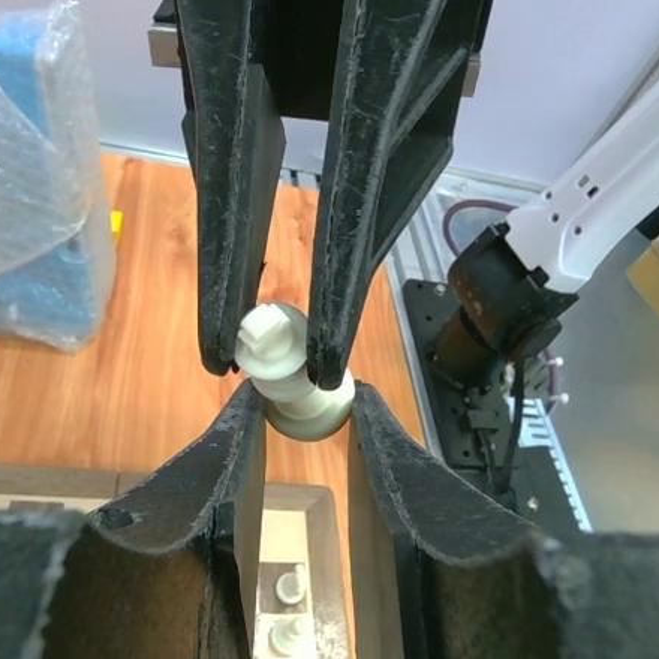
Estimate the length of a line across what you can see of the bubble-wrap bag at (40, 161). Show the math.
Actual size ≈ 22.3 cm
Endpoints: (14, 333), (65, 0)
Size in pixels = √((65 - 14)² + (333 - 0)²) = 337 px
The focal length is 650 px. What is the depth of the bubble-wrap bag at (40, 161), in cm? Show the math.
Distance = focal length · actual size / size in pixels = 650 · 22.3 / 337 = 43.0 cm
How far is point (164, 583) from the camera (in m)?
0.045
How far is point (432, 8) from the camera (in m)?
0.097
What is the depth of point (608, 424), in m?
0.602
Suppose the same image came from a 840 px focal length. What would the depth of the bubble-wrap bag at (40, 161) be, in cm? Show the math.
Distance = focal length · actual size / size in pixels = 840 · 22.3 / 337 = 55.6 cm
